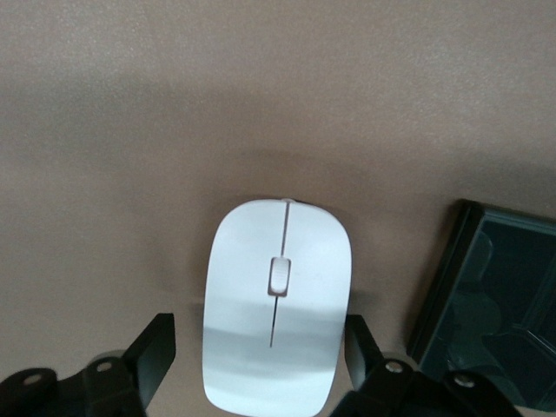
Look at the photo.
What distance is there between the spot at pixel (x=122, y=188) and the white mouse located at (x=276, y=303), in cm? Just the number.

7.9

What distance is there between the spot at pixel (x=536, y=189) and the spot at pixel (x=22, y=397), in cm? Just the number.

18.7

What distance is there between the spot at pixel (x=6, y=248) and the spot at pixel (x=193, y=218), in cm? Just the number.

8.8

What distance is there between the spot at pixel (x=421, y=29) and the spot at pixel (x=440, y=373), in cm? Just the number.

13.8

